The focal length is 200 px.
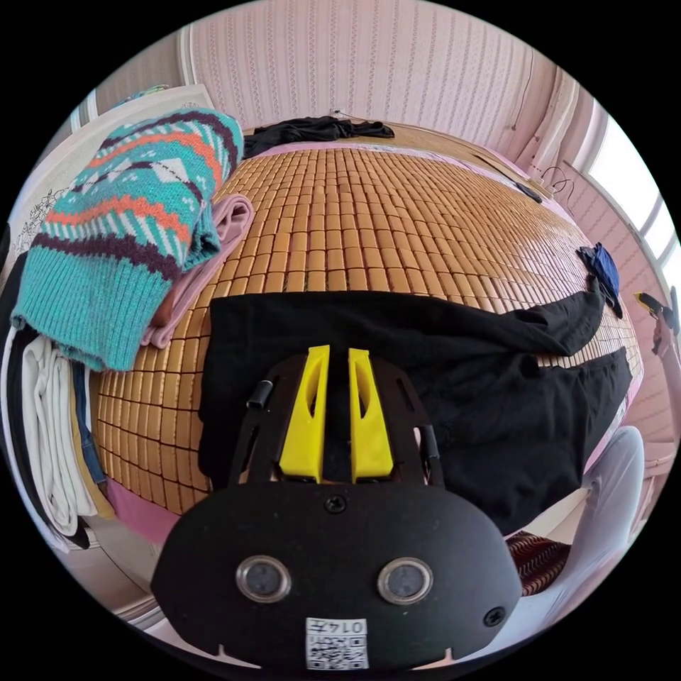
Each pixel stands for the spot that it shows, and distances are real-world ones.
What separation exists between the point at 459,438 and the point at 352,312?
183 mm

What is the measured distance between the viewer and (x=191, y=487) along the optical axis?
15.2cm

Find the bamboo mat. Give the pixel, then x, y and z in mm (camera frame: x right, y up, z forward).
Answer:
[369,220], at (46, 219, 303)

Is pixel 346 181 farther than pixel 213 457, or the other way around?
pixel 346 181

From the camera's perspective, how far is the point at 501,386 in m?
0.196

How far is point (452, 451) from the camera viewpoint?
175 millimetres

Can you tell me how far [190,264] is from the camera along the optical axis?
0.656 ft

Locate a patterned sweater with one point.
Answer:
(120, 234)

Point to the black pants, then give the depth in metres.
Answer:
[489,397], 0.192 metres

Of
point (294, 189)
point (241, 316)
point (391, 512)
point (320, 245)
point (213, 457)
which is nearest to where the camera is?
point (391, 512)

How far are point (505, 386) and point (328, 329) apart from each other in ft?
0.748

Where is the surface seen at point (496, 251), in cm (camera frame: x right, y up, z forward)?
(31.8, 19.8, 31.3)

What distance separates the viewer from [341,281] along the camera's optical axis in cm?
25.1

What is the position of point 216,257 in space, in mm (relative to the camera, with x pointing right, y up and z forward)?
(-194, 137, 253)

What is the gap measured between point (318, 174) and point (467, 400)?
0.570 meters

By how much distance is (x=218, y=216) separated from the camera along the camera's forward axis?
0.752 ft

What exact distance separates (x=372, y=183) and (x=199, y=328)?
1.533 ft

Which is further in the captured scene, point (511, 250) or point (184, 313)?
point (511, 250)

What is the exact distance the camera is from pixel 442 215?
1.123ft

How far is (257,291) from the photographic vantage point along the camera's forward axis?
0.794ft
